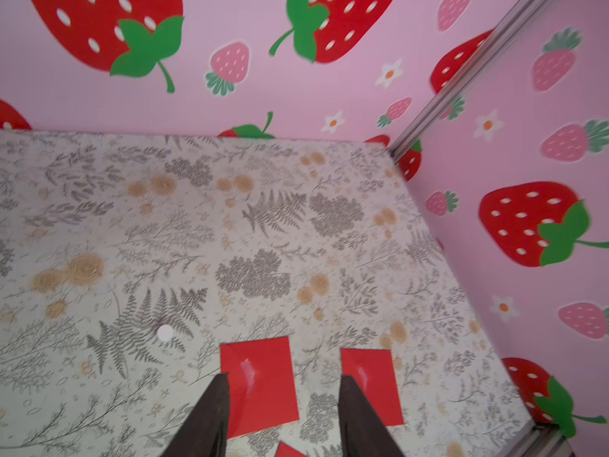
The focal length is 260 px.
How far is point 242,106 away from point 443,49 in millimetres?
441

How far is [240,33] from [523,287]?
0.706 meters

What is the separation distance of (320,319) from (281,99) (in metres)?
0.388

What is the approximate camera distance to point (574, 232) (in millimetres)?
507

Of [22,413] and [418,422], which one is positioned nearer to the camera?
[22,413]

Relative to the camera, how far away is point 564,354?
52.9cm

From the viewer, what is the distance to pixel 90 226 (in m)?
0.361

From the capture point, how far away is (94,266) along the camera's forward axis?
0.341 meters

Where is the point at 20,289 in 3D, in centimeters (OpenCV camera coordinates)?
(-35.2, 7.0, 29.7)

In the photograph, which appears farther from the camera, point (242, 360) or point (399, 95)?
point (399, 95)

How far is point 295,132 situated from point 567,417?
30.65 inches

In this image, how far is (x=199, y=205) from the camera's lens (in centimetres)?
45.0

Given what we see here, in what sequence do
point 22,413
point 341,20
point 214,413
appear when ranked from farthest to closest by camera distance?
point 341,20
point 22,413
point 214,413

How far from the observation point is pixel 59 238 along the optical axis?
339 millimetres

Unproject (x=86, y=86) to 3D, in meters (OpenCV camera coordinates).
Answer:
(-0.300, -0.182, 0.344)

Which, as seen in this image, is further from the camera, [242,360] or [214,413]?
[242,360]

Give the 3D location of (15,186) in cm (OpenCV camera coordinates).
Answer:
(-41.0, -5.7, 34.5)

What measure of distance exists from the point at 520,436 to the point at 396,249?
396mm

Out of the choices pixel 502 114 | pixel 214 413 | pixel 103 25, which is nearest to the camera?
pixel 214 413

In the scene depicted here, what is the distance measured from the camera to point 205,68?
0.392m

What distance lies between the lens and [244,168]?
1.742ft

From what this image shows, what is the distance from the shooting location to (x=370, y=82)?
560mm

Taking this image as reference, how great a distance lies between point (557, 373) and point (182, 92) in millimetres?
856
